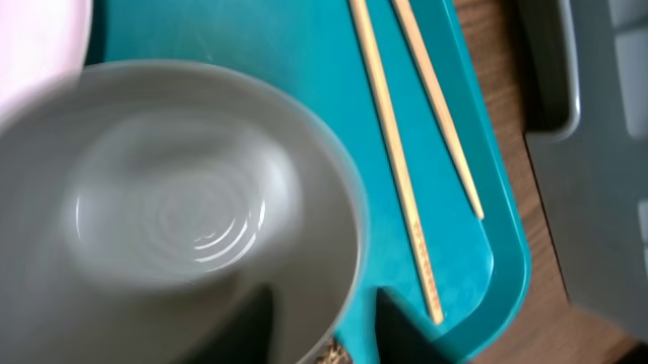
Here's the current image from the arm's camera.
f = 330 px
Would you say pixel 515,321 or pixel 112,145 is farther from the camera?
A. pixel 515,321 B. pixel 112,145
Answer:
A
Estimate how far from the lens pixel 33,107 is.
A. 24.6 centimeters B. 16.8 centimeters C. 36.1 centimeters D. 11.5 centimeters
Answer:
D
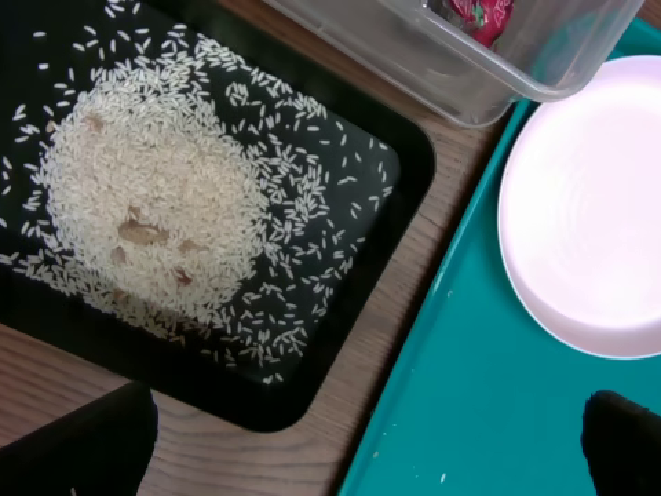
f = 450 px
Estimate how far from the lens pixel 495,102 is.
A. 5.7 centimeters B. 26.2 centimeters C. 12.2 centimeters D. 2.6 centimeters
Answer:
B
